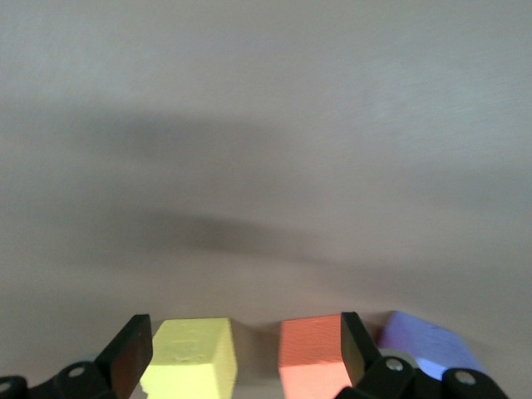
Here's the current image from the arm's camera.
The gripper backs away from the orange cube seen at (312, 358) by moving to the left.
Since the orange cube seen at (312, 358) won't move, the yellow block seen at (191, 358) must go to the right in the image to meet it.
